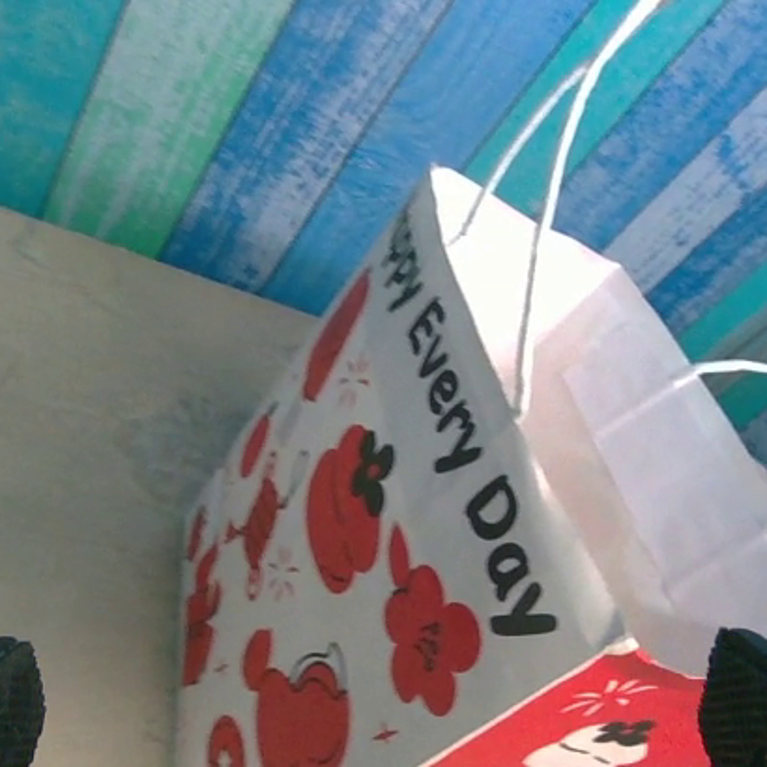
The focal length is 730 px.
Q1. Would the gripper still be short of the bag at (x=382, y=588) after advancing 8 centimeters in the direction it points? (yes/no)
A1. yes

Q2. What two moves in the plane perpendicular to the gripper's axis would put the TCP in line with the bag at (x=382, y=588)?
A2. right 0.4 centimeters, down 7.5 centimeters

